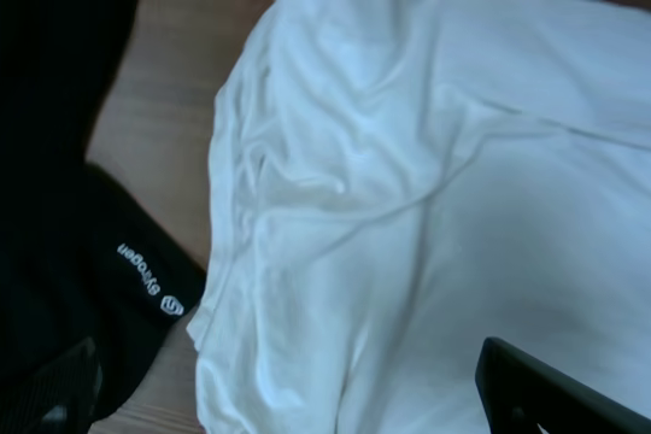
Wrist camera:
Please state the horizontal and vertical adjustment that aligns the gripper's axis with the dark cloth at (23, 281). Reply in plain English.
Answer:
You'd move 205 millimeters to the left and 102 millimeters down.
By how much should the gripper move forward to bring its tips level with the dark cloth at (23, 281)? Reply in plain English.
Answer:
It's 174 millimeters.
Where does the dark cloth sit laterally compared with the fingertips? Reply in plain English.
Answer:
That's 205 millimeters to the left.
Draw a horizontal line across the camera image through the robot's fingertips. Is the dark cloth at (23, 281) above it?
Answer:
Yes.
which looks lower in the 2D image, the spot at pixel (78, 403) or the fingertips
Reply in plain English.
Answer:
The spot at pixel (78, 403) is lower in the 2D image.
